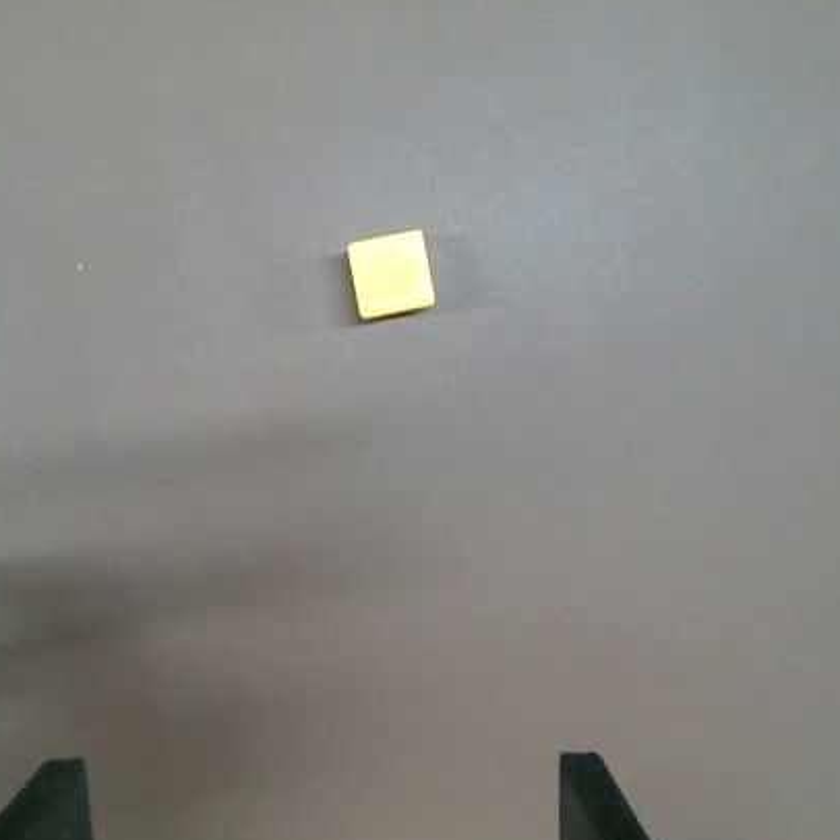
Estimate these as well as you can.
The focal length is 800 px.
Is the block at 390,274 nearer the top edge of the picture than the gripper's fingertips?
yes
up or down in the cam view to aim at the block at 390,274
up
